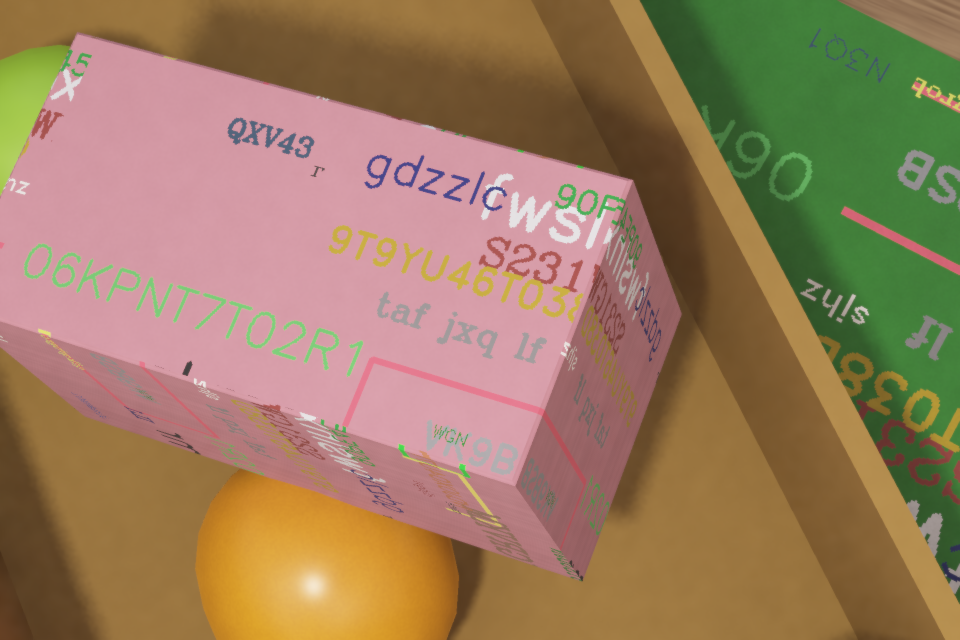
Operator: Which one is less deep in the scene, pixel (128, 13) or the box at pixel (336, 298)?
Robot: the box at pixel (336, 298)
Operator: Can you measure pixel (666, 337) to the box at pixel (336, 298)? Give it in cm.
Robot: 8.9cm
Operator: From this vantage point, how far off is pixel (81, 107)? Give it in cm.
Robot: 45.2cm
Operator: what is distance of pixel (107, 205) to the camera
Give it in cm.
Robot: 44.2cm
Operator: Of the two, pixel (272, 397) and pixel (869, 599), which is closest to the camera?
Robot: pixel (272, 397)
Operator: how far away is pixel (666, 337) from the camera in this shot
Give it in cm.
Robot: 47.9cm
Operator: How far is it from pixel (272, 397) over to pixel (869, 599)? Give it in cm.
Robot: 17.0cm
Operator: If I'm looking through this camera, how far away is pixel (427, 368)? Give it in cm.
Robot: 41.4cm
